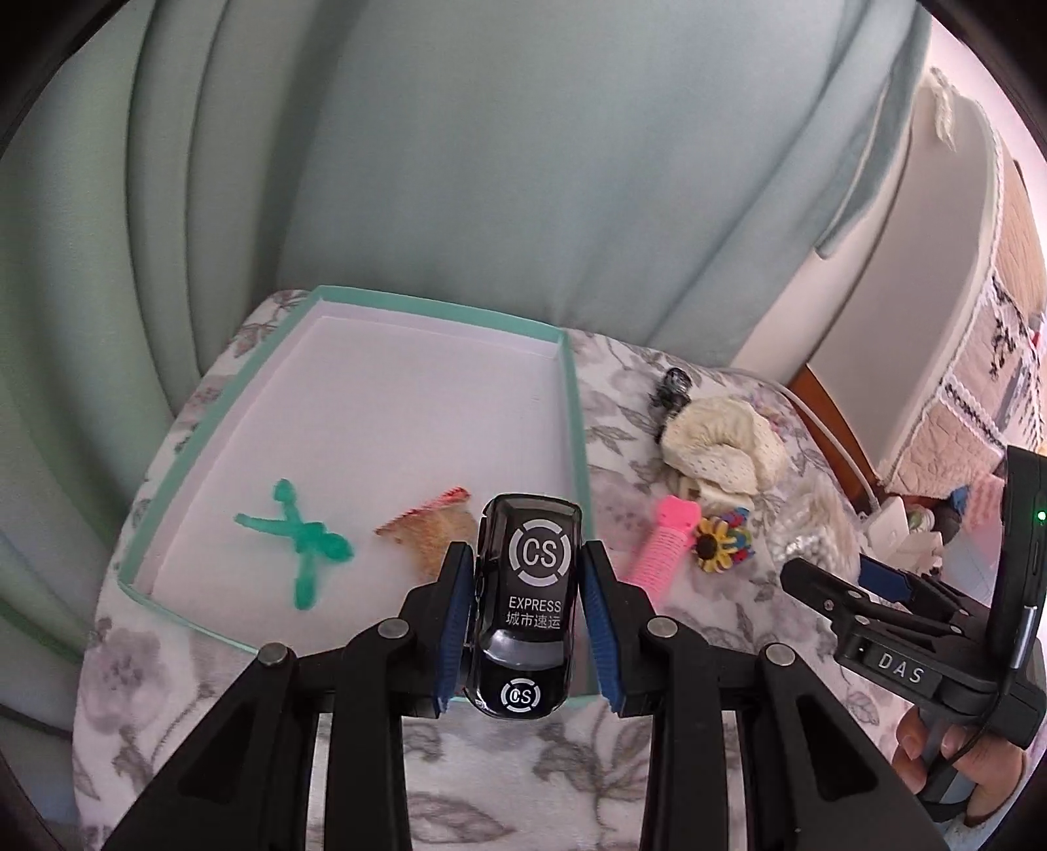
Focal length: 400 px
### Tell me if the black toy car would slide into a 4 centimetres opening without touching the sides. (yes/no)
yes

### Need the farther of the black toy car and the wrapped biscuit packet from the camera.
wrapped biscuit packet

